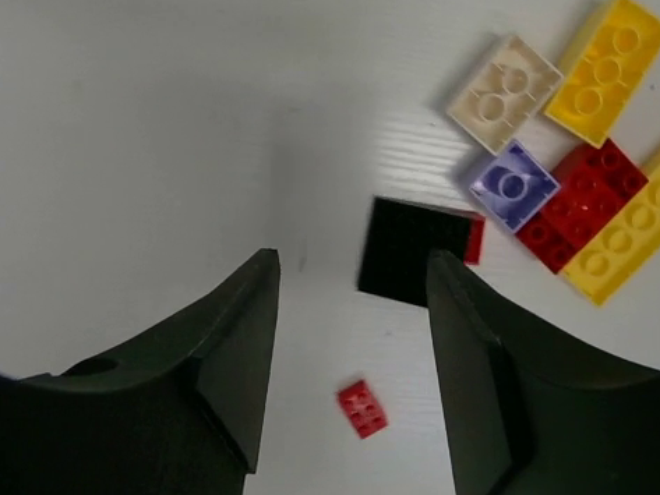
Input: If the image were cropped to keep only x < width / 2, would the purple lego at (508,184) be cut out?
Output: Yes
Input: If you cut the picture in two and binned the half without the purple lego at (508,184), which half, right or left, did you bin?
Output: Left
